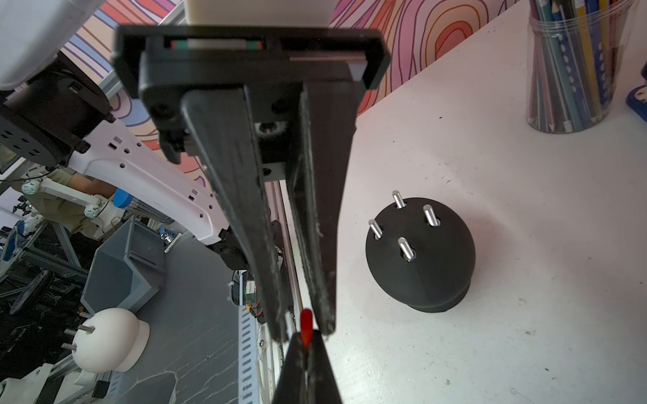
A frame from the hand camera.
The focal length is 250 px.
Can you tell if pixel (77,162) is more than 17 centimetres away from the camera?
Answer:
Yes.
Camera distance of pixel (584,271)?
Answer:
28.2 centimetres.
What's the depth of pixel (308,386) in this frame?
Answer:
6.8 centimetres.
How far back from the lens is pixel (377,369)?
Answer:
31.7 centimetres.
